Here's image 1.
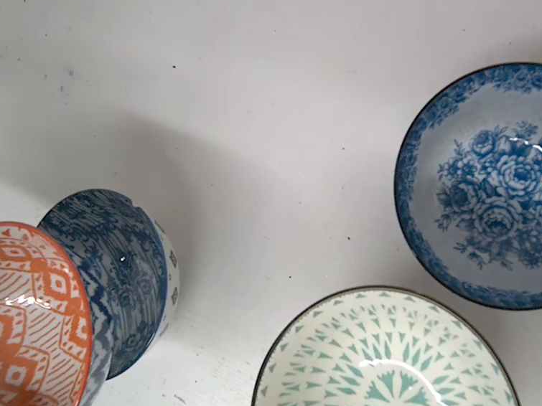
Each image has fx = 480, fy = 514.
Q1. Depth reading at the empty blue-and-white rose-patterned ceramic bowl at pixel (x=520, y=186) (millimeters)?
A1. 276 mm.

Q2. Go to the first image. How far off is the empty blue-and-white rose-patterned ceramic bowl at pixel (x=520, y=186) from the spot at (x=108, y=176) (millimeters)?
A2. 301 mm.

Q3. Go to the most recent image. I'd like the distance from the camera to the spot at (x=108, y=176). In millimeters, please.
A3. 397 mm.

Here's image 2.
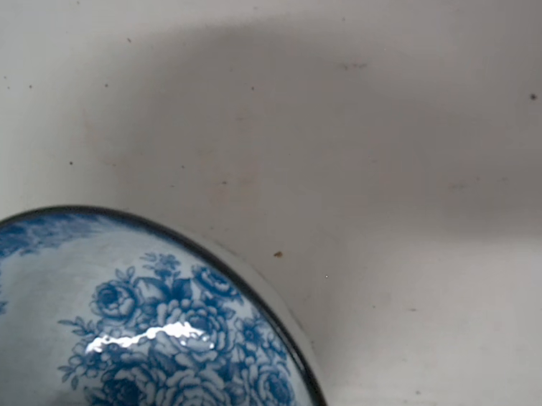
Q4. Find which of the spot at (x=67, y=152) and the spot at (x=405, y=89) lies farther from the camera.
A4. The spot at (x=67, y=152).

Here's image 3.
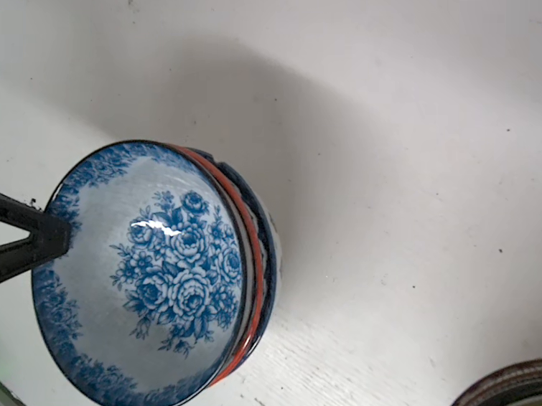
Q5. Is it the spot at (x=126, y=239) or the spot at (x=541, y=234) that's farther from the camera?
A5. The spot at (x=126, y=239).

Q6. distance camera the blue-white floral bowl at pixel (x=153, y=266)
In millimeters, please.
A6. 270 mm.

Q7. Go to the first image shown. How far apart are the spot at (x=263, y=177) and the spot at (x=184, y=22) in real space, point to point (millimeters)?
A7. 136 mm.

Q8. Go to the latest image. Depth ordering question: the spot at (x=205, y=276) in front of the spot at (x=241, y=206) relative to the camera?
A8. No.

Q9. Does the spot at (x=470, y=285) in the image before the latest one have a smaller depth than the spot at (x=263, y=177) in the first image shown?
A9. Yes.

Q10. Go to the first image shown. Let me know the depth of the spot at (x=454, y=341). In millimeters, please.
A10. 209 mm.

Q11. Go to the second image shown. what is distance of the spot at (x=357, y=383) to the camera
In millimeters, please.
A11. 151 mm.

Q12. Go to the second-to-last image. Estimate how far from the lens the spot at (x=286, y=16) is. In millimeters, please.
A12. 142 mm.

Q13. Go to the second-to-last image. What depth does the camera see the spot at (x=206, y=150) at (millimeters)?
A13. 156 mm.

